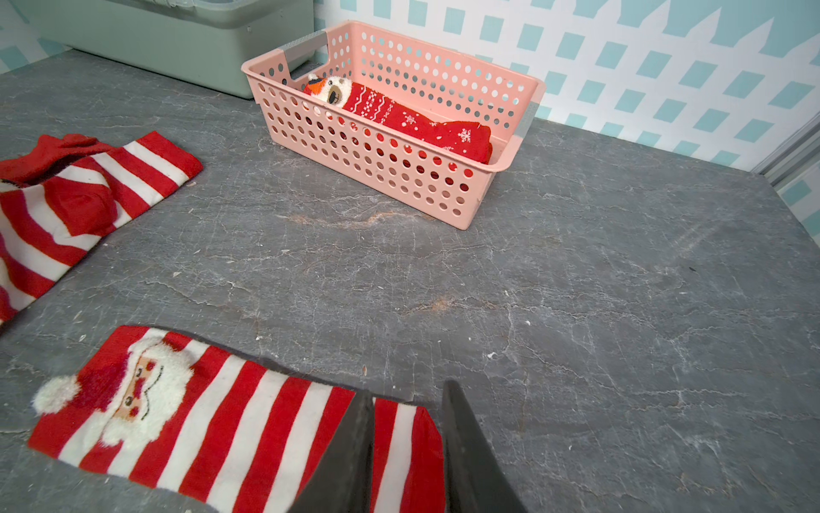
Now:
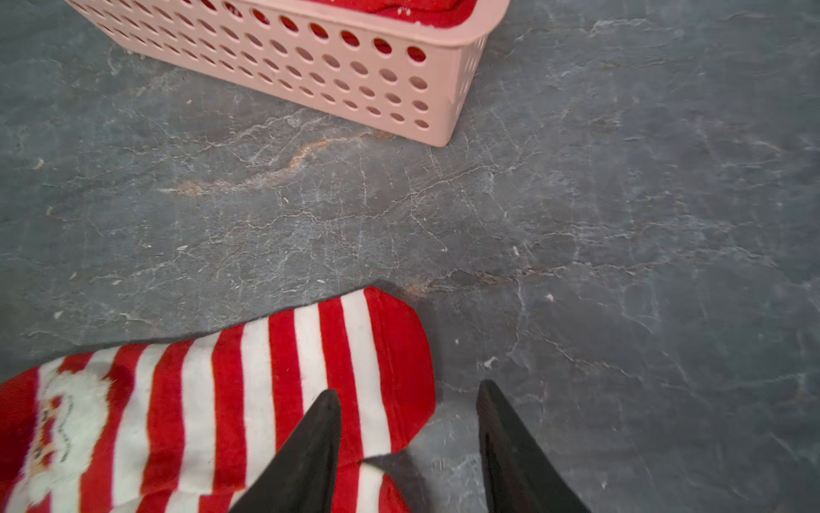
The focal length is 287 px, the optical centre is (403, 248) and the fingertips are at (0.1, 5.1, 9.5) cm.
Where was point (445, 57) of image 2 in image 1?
[482, 177]
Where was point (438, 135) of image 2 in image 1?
[463, 222]
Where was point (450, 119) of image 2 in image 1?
[473, 212]
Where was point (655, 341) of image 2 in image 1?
[593, 358]
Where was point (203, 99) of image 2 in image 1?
[316, 176]
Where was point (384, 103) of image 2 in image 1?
[438, 196]
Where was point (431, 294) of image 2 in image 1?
[454, 308]
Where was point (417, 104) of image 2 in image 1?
[459, 199]
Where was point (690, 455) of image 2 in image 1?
[622, 433]
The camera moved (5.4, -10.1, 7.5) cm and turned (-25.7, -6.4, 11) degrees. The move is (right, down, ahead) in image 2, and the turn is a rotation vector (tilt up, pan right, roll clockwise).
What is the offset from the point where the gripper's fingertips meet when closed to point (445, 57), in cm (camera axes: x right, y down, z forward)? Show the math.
Match in image 1: (482, 177)
Lens distortion: small
Without the rotation = (482, 177) rotated by (25.7, 6.4, -11) degrees = (511, -21)
Shift in y = -21 - 57 = -78 px
Pixels from centre = -21 - 248 = -269 px
Depth = (focal length × move down - pixels from centre × move ahead) / shift = (287 × (-10.1) - (-269) × 7.5) / (-78) = (-2898.7 - (-2017.5)) / (-78) = -881.2 / (-78) = 11.3 cm
Right of the camera ≈ 1.7 cm
Down from the camera ≈ -7.0 cm
From the fingertips = (right, down, depth) - fingertips = (1.7, -7.0, 11.3) - (0.1, 5.1, 9.5) = (1.6, -12.1, 1.8) cm
Between the fingers? no
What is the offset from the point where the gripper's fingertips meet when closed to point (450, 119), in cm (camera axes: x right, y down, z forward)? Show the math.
Match in image 1: (473, 212)
Lens distortion: small
Without the rotation = (473, 212) rotated by (25.7, 6.4, -11) degrees = (502, 38)
Shift in y = 38 - 119 = -81 px
Pixels from centre = 38 - 248 = -210 px
Depth = (focal length × move down - pixels from centre × move ahead) / shift = (287 × (-10.1) - (-210) × 7.5) / (-81) = (-2898.7 - (-1575)) / (-81) = -1323.7 / (-81) = 16.3 cm
Right of the camera ≈ 2.7 cm
Down from the camera ≈ -6.8 cm
From the fingertips = (right, down, depth) - fingertips = (2.7, -6.8, 16.3) - (0.1, 5.1, 9.5) = (2.6, -11.9, 6.8) cm
Between the fingers? no
